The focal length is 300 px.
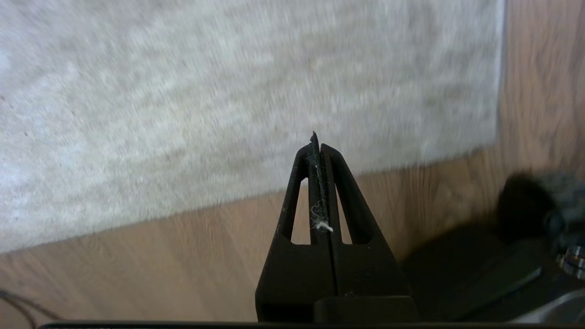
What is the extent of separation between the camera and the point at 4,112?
458 millimetres

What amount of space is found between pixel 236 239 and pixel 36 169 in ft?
1.200

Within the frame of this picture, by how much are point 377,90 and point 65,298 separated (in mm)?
794

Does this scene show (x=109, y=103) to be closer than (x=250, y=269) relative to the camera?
Yes

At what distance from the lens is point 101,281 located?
2.086 ft

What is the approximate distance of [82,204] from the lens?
1.773 ft

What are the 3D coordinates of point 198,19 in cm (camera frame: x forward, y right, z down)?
(39.4, -12.6, -19.7)

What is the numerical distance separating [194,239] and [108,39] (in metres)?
0.365

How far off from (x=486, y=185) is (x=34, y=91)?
74.0cm

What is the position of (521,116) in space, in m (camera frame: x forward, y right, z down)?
(0.450, 0.352, -0.078)

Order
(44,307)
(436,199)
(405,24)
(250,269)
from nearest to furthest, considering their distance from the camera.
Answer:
(405,24) → (436,199) → (250,269) → (44,307)

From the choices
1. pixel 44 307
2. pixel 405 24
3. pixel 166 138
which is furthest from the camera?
pixel 44 307

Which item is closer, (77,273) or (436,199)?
(436,199)

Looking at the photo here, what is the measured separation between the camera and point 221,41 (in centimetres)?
40.5

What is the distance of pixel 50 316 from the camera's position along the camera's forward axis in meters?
0.695

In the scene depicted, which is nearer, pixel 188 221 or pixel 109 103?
pixel 109 103

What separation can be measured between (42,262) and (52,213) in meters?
0.145

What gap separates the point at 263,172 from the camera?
0.494m

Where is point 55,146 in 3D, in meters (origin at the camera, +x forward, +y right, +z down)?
(0.486, -0.393, -0.034)

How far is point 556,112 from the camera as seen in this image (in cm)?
44.5

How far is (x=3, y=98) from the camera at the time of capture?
1.469 feet

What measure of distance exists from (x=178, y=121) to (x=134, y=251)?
31.1cm

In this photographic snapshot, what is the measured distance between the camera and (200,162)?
19.36 inches
